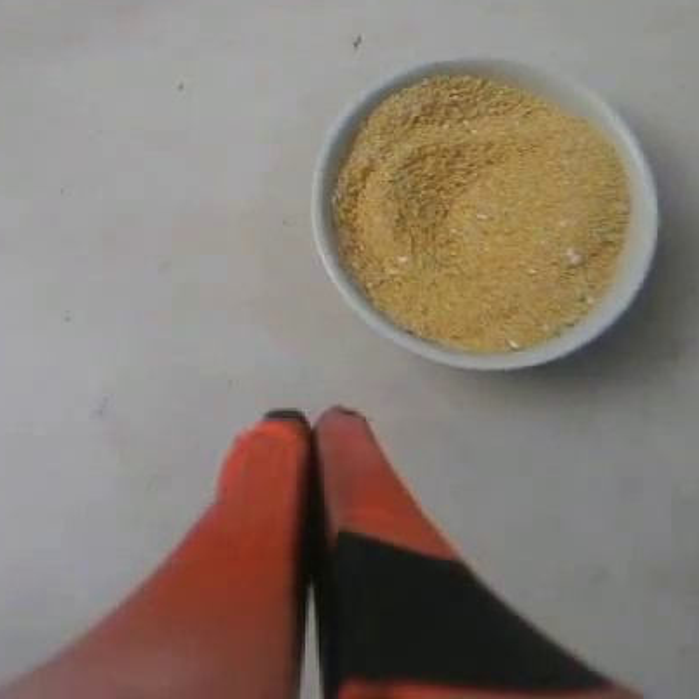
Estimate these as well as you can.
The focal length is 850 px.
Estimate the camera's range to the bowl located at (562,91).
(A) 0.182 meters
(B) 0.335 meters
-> B
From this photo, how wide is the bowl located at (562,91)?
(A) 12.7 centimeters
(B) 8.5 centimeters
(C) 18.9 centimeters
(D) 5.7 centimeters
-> A
